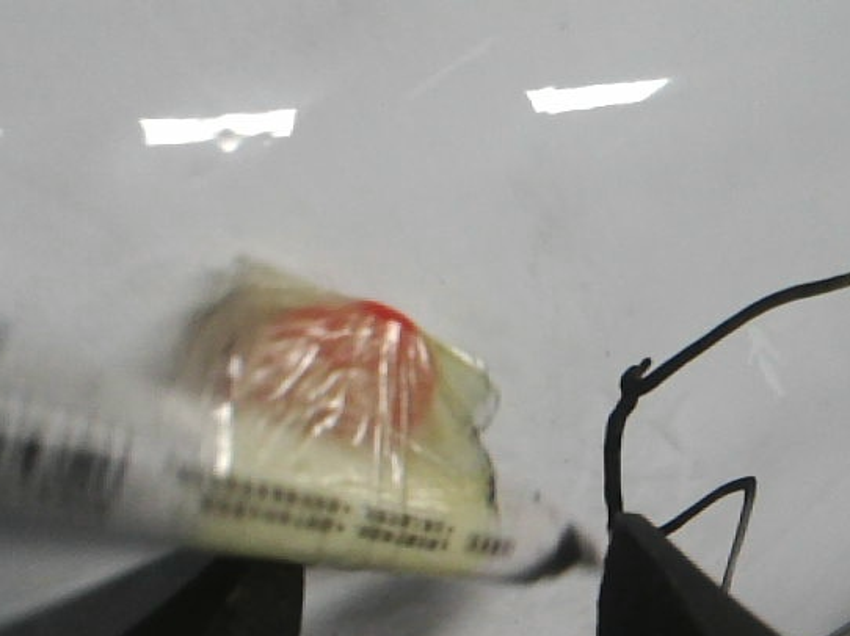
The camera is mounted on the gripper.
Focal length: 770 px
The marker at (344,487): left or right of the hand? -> Left
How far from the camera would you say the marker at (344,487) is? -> About 93 mm
